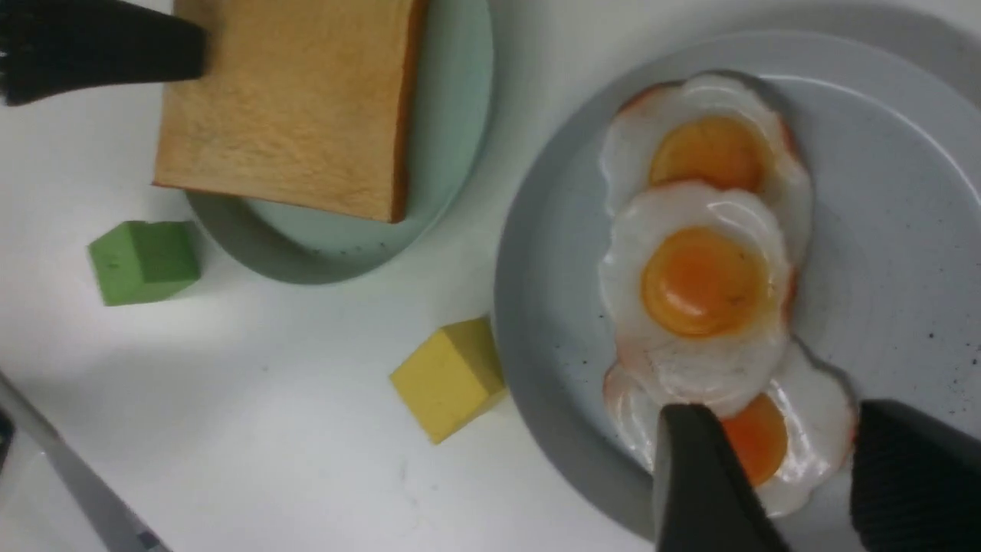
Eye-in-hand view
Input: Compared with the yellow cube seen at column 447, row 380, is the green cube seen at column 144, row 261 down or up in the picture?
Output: up
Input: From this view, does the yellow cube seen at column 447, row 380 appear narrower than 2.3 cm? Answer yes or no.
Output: no
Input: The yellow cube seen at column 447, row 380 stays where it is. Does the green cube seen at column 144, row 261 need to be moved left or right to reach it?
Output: right
